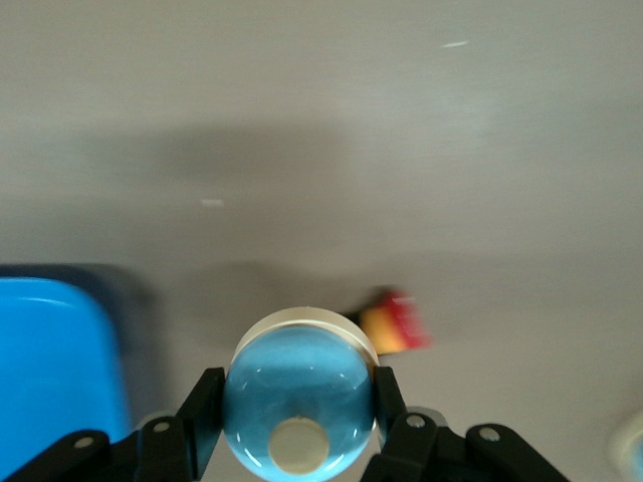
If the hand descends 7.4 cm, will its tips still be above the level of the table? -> Yep.
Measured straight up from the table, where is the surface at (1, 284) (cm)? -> 3.1 cm.
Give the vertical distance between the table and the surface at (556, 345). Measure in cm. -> 0.0 cm.
